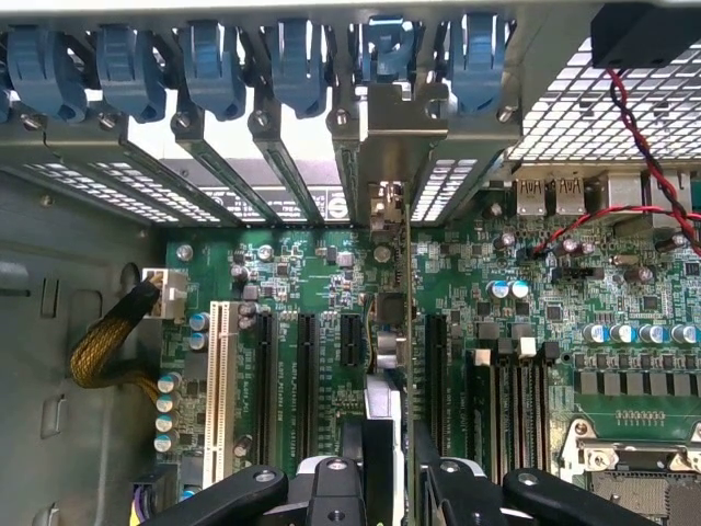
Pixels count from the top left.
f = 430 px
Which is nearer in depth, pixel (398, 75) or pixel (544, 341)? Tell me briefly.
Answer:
Pixel (398, 75), it seems.
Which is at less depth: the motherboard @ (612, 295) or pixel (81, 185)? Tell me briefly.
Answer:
That would be pixel (81, 185).
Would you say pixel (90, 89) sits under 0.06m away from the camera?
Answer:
no
